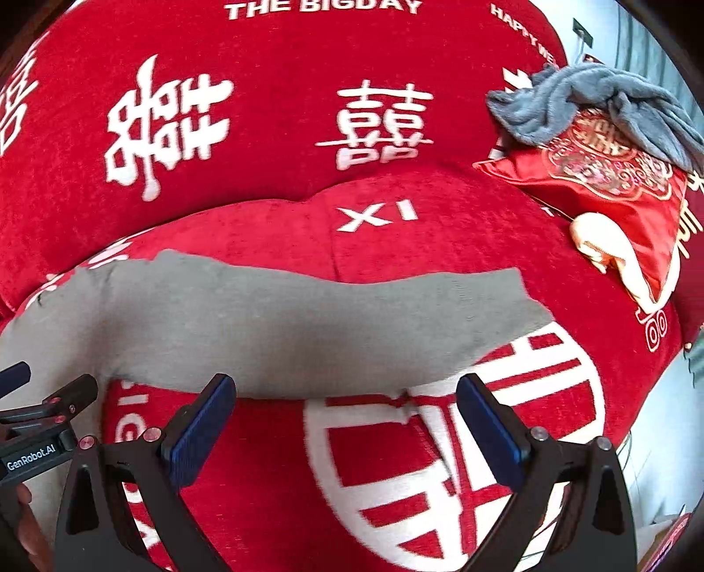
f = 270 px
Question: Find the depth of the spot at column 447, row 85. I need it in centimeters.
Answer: 31.6

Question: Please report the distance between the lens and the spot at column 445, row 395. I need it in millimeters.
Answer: 187

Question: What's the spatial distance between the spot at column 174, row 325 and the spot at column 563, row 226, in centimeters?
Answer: 47.6

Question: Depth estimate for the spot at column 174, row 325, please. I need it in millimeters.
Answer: 197

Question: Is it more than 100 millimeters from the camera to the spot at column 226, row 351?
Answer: Yes.

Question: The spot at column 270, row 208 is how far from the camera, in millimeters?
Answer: 366

